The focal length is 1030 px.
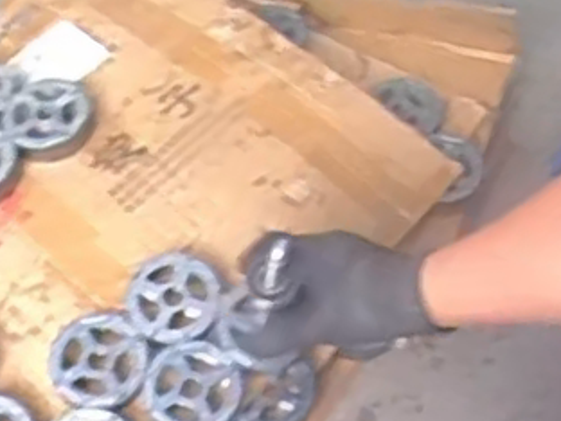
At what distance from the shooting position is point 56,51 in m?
1.059

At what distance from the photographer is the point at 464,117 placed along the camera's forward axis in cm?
105.1

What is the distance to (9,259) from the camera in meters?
0.932

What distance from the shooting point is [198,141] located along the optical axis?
3.211 ft

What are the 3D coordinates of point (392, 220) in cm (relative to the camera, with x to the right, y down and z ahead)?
(10.7, 0.9, 95.8)

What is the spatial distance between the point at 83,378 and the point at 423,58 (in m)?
0.531

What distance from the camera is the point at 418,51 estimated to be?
114.4 centimetres

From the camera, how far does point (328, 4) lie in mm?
1143

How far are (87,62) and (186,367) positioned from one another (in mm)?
349

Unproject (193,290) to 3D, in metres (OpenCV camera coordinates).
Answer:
(-0.073, 0.069, 0.895)

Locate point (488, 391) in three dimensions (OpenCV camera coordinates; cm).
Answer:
(19.8, 17.2, 96.5)

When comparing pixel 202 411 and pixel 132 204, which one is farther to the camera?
pixel 132 204

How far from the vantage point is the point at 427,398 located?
96.3 cm

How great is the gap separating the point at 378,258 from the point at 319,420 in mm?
239

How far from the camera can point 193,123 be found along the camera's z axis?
3.240ft

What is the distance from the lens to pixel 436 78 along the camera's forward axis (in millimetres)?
1145

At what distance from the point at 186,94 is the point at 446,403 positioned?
38.8 cm

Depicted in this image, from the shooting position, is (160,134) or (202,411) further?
(160,134)

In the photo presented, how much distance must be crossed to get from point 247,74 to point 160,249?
200 millimetres

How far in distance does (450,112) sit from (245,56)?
217 mm
